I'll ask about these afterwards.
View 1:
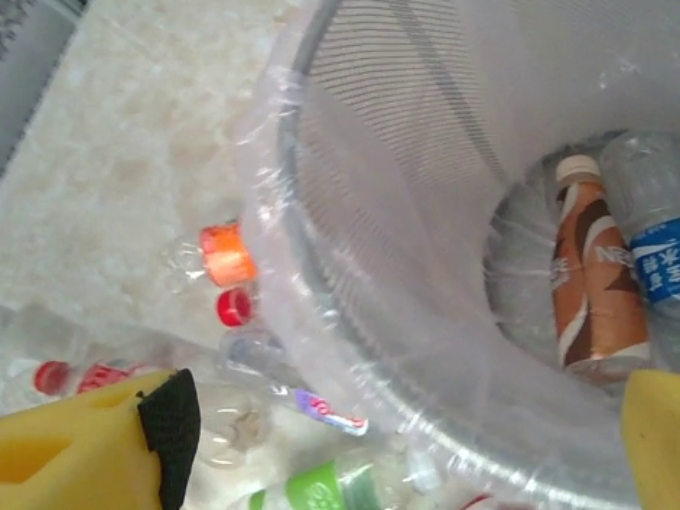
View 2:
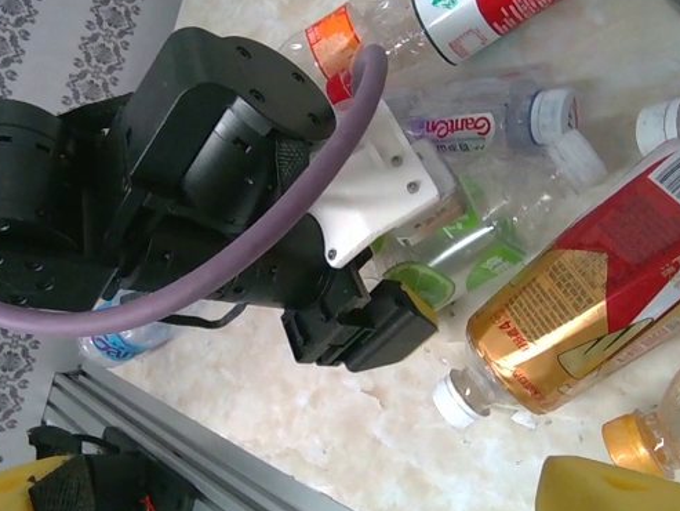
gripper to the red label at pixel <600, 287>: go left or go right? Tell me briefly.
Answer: Easy: right.
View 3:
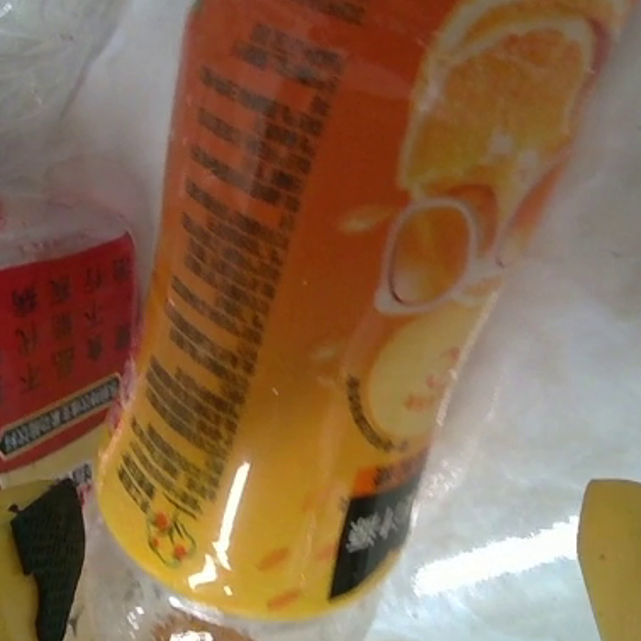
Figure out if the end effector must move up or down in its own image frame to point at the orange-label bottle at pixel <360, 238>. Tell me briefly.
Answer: Needs to go up.
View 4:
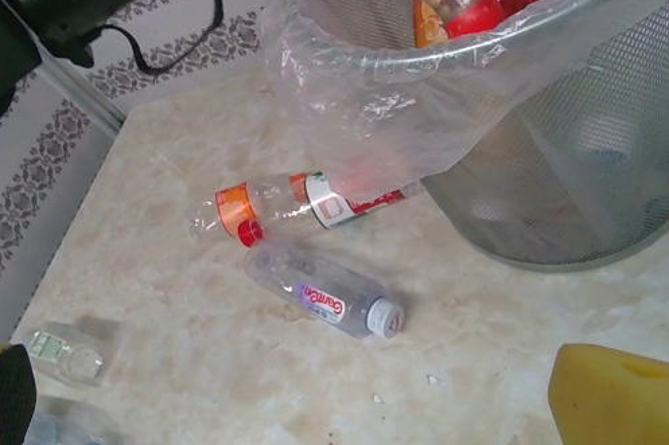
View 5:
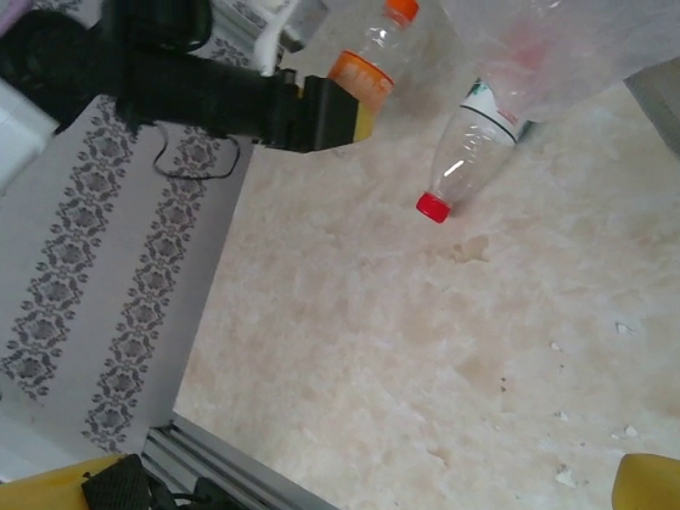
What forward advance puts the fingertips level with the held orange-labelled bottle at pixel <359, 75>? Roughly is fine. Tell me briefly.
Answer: Approximately 40 cm.
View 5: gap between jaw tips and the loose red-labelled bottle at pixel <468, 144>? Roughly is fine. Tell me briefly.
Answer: 40 cm in a straight line.
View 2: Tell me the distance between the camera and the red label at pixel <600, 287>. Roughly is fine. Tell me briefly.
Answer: Approximately 25 cm.
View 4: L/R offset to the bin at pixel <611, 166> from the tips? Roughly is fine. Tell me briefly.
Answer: Should be 20 cm to the right.
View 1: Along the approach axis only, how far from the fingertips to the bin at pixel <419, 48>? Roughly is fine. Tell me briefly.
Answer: Close to 23 cm.
